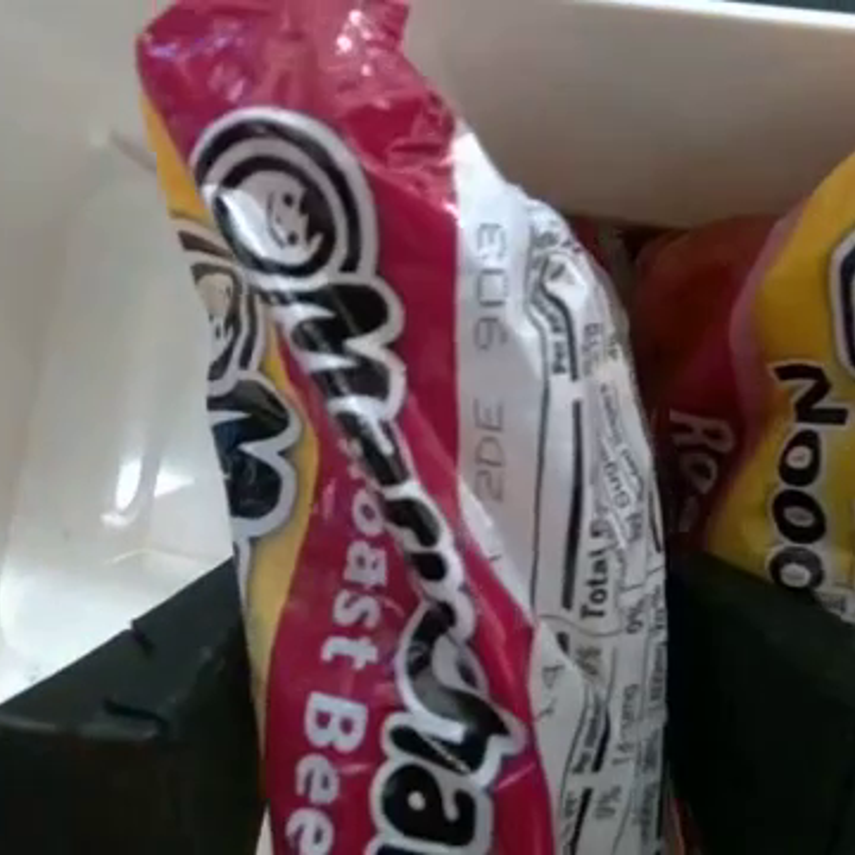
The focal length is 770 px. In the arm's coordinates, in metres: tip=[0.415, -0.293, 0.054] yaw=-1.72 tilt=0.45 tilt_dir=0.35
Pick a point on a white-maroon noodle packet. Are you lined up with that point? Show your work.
White-maroon noodle packet: pixel (409, 476)
Where the gripper would land: (473, 559)
Gap right in the picture ~ 0.000 m
Gap up in the picture ~ 0.013 m
Picture right, in the arm's axes = (cos(yaw), sin(yaw)) = (cos(-1.72), sin(-1.72)) = (-0.149, -0.989)
Picture up, in the arm's axes = (-sin(yaw), cos(yaw)) = (0.989, -0.149)
Move = gap right * picture right + gap up * picture up = 0.000 * (-0.149, -0.989) + 0.013 * (0.989, -0.149) = (0.013, -0.002) m
Goal = tip + move = (0.415, -0.293) + (0.013, -0.002) = (0.428, -0.295) m
Length of the move = sqrt(0.013**2 + (-0.002)**2) = 0.013 m
Lined up (within 0.02 m)? 0.013 < 0.02, so yes
